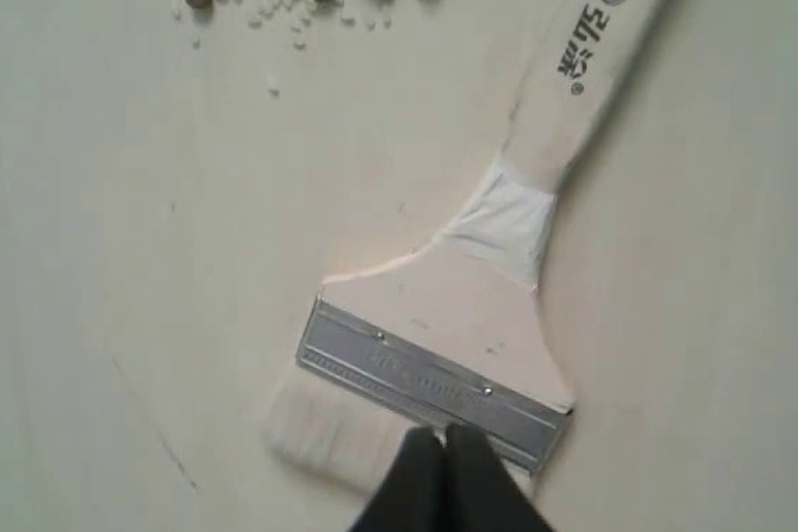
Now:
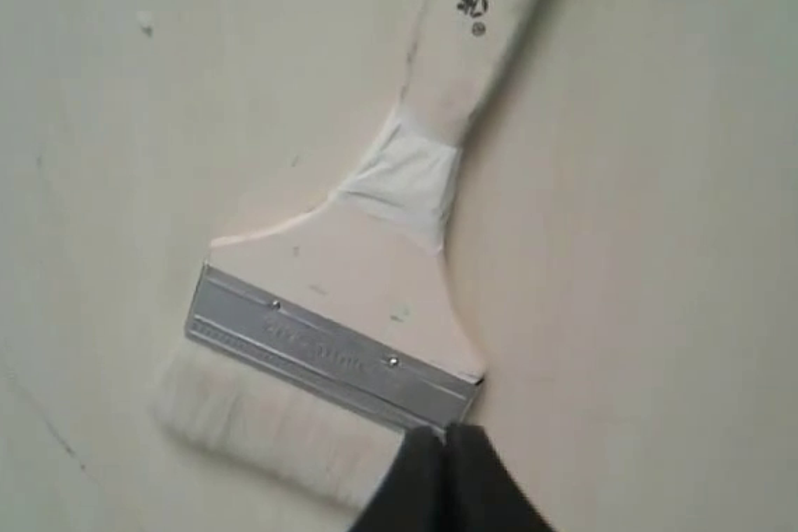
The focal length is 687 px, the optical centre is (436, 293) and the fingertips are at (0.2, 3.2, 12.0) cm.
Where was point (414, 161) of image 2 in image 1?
[514, 207]
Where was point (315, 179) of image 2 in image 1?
[419, 224]
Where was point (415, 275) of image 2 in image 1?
[510, 311]
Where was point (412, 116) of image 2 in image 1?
[513, 167]
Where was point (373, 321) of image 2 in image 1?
[469, 353]
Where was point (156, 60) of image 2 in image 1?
[278, 119]
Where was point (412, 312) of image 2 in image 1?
[506, 346]
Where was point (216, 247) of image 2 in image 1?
[328, 283]
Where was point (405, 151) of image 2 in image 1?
[505, 198]
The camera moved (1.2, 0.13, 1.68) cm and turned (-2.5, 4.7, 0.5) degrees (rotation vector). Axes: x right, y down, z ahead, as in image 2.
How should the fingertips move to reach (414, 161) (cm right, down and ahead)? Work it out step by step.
In image 1: (514, 207)
Lens distortion: small
Corrected for the turn = (514, 207) rotated by (2.5, -4.7, -0.5) degrees = (457, 177)
Disparity in x = 457 − 414 = 43 px
Pixels from centre = 457 − 436 = 21 px
Depth = (focal length × move right − pixels from centre × move ahead) ÷ disparity = (687 × 1.2 − 21 × 1.68) ÷ 43 = (824.4 − 35.28) ÷ 43 = 789.12 ÷ 43 = 18.4 cm
Right of the camera = (x − centre x) × depth ÷ focal length = (414 − 436) × 18.4 ÷ 687 = -0.6 cm
Down from the camera = (y − centre y) × depth ÷ focal length = (161 − 293) × 18.4 ÷ 687 = -3.5 cm
From the fingertips = (right, down, depth) − fingertips = (-0.6, -3.5, 18.4) − (0.2, 3.2, 12.0) = (-0.8, -6.7, 6.4) cm
Between the fingers? no
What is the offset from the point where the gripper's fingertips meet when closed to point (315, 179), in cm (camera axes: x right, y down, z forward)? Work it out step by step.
In image 1: (419, 224)
Lens distortion: small
Corrected for the turn = (419, 224) rotated by (2.5, -4.7, -0.5) degrees = (361, 193)
Disparity in x = 361 − 315 = 46 px
Pixels from centre = 361 − 436 = -75 px
Depth = (focal length × move right − pixels from centre × move ahead) ÷ disparity = (687 × 1.2 − (-75) × 1.68) ÷ 46 = (824.4 − (-126)) ÷ 46 = 950.4 ÷ 46 = 20.7 cm
Right of the camera = (x − centre x) × depth ÷ focal length = (315 − 436) × 20.7 ÷ 687 = -3.6 cm
Down from the camera = (y − centre y) × depth ÷ focal length = (179 − 293) × 20.7 ÷ 687 = -3.4 cm
From the fingertips = (right, down, depth) − fingertips = (-3.6, -3.4, 20.7) − (0.2, 3.2, 12.0) = (-3.8, -6.6, 8.7) cm
Between the fingers? no
